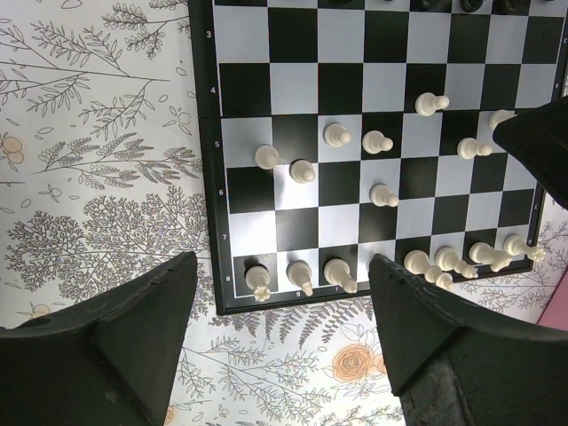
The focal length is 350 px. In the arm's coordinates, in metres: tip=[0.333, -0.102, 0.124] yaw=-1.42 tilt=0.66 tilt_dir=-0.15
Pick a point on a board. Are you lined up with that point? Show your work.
Board: at (287, 68)
Where the gripper would land if lowered straight down: (251, 211)
Error right in the picture ≈ 0.023 m
Error up in the picture ≈ 0.094 m
Picture right, in the arm's axes = (cos(yaw), sin(yaw)) = (cos(-1.42), sin(-1.42)) = (0.150, -0.989)
Picture up, in the arm's axes = (-sin(yaw), cos(yaw)) = (0.989, 0.150)
Move = error right × picture right + error up × picture up = 0.023 × (0.150, -0.989) + 0.094 × (0.989, 0.150) = (0.096, -0.009) m
Target = tip + move = (0.333, -0.102) + (0.096, -0.009) = (0.429, -0.111) m
Length of the move = √(0.096² + (-0.009)²) = 0.096 m
Lined up (within 0.02 m)? 0.096 ≥ 0.02, so no
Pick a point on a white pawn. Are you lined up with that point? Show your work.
White pawn: at (429, 102)
Where the gripper would land if lowered straight down: (251, 211)
Error right in the picture ≈ 0.122 m
Error up in the picture ≈ 0.076 m
Picture right, in the arm's axes = (cos(yaw), sin(yaw)) = (cos(-1.42), sin(-1.42)) = (0.150, -0.989)
Picture up, in the arm's axes = (-sin(yaw), cos(yaw)) = (0.989, 0.150)
Move = error right × picture right + error up × picture up = 0.122 × (0.150, -0.989) + 0.076 × (0.989, 0.150) = (0.093, -0.109) m
Target = tip + move = (0.333, -0.102) + (0.093, -0.109) = (0.426, -0.211) m
Length of the move = √(0.093² + (-0.109)²) = 0.143 m
Lined up (within 0.02 m)? 0.143 ≥ 0.02, so no
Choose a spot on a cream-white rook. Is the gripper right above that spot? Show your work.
Cream-white rook: at (335, 270)
Where the gripper would land if lowered straight down: (251, 211)
Error right in the picture ≈ 0.061 m
Error up in the picture ≈ -0.045 m
Picture right, in the arm's axes = (cos(yaw), sin(yaw)) = (cos(-1.42), sin(-1.42)) = (0.150, -0.989)
Picture up, in the arm's axes = (-sin(yaw), cos(yaw)) = (0.989, 0.150)
Move = error right × picture right + error up × picture up = 0.061 × (0.150, -0.989) + (-0.045) × (0.989, 0.150) = (-0.035, -0.067) m
Target = tip + move = (0.333, -0.102) + (-0.035, -0.067) = (0.298, -0.169) m
Length of the move = √((-0.035)² + (-0.067)²) = 0.076 m
Lined up (within 0.02 m)? 0.076 ≥ 0.02, so no
